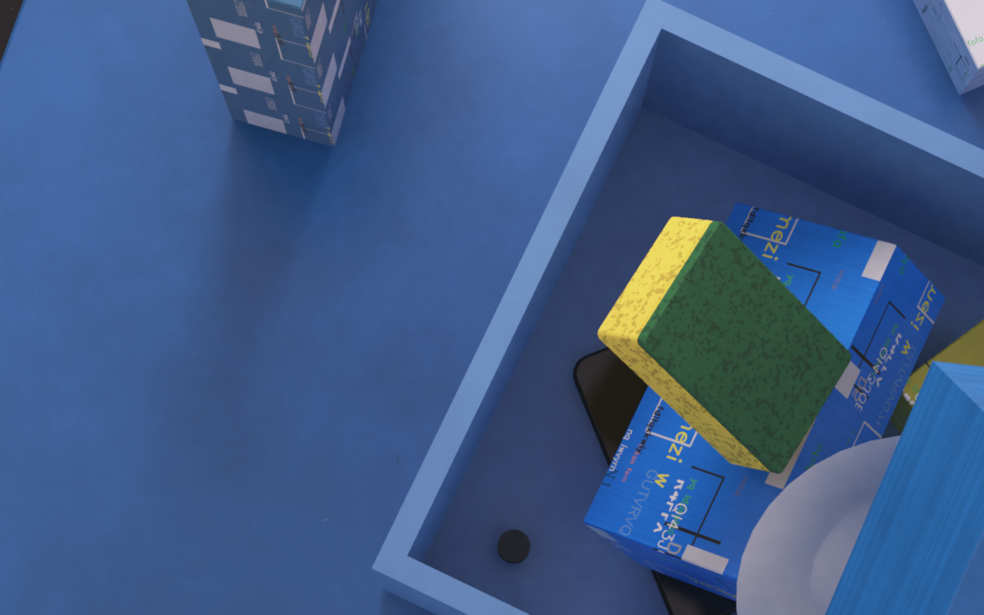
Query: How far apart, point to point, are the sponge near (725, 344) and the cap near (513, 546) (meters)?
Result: 0.21
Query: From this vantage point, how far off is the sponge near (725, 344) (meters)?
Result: 1.32
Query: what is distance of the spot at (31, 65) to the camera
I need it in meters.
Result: 1.53
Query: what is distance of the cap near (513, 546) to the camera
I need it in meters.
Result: 1.47
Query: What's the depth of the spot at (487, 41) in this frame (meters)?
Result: 1.53
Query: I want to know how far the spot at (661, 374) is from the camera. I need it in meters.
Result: 1.31
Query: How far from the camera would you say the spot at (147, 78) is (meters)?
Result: 1.53
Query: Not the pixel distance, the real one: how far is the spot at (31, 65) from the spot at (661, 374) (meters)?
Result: 0.42
